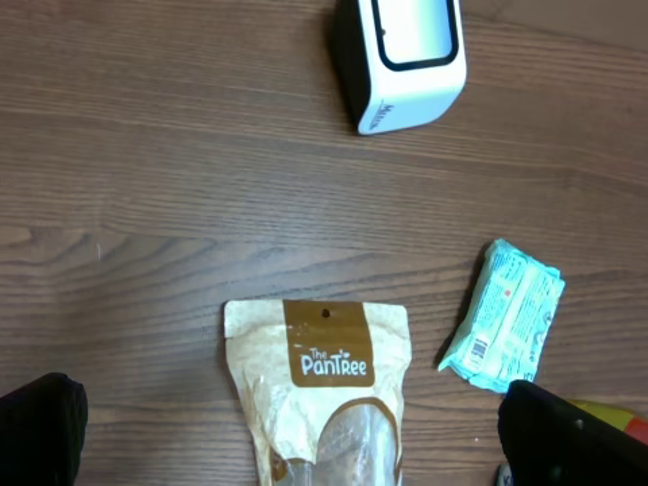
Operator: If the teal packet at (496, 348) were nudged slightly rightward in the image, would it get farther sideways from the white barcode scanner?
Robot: yes
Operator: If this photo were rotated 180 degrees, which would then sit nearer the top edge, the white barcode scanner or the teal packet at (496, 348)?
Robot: the teal packet
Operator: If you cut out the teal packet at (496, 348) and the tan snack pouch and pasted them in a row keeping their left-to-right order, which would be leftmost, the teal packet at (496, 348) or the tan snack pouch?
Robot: the tan snack pouch
